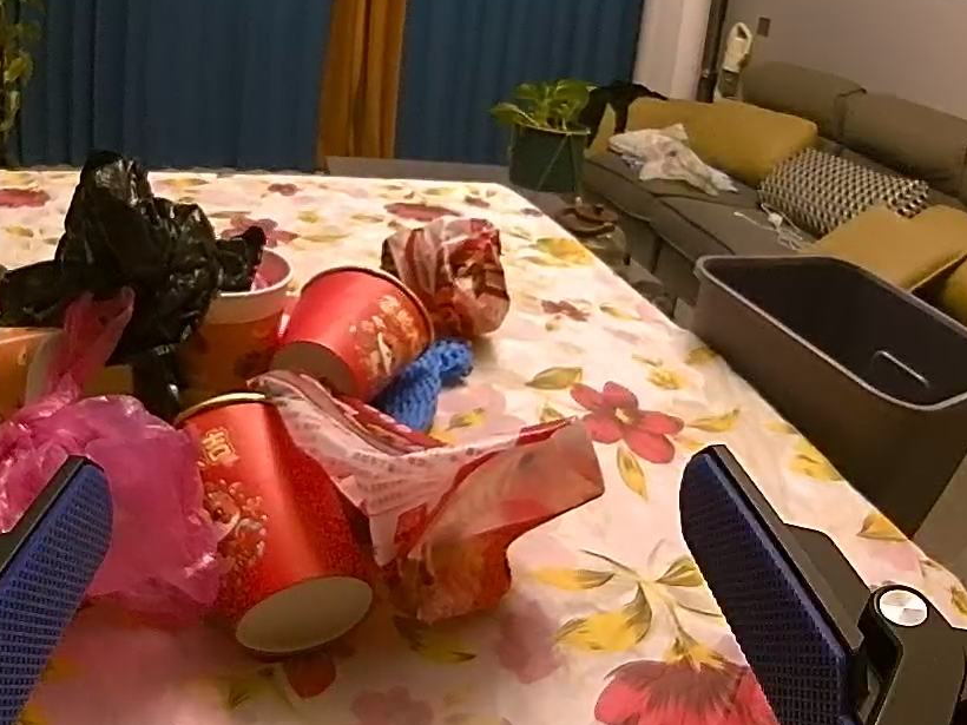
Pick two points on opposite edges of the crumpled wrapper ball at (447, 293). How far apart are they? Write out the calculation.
True span ≈ 8.6 cm
Edge pixels: (436, 218), (455, 341)
Span in the image = sqrt((455 - 436)^2 + (341 - 218)^2) = 124 px
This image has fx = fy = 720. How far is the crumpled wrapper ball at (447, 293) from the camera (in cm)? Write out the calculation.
Distance from the camera = focal length * true span / span in the image = 720 * 8.6 / 124 = 49.9 cm
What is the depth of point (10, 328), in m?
0.32
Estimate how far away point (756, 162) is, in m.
2.56
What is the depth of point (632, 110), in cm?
301.1
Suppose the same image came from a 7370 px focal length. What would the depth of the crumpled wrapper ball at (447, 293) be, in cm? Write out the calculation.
Distance from the camera = focal length * true span / span in the image = 7370 * 8.6 / 124 = 511.1 cm
